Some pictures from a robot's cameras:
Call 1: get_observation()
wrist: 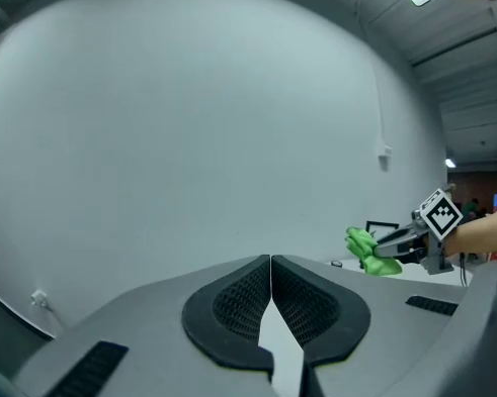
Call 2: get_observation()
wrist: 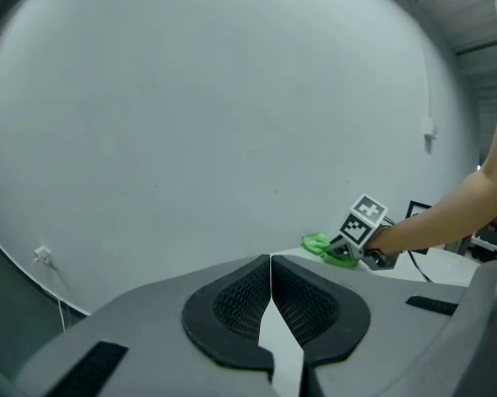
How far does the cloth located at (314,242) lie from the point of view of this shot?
0.41 meters
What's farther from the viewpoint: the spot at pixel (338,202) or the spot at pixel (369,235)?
The spot at pixel (338,202)
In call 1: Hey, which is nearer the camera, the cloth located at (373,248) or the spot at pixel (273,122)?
The cloth located at (373,248)
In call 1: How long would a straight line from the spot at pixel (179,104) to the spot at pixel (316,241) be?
0.73 meters
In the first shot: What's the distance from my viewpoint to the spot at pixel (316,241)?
0.60 meters
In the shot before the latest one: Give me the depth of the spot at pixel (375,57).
0.61 meters
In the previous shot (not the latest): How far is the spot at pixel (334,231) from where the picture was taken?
0.61 meters
